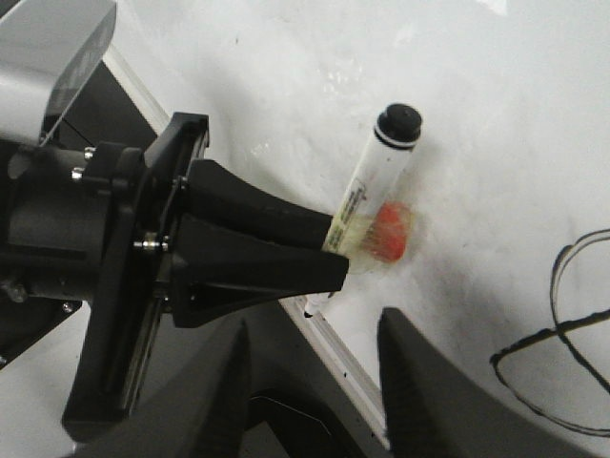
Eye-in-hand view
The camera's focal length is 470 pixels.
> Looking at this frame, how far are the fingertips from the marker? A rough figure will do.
78 mm
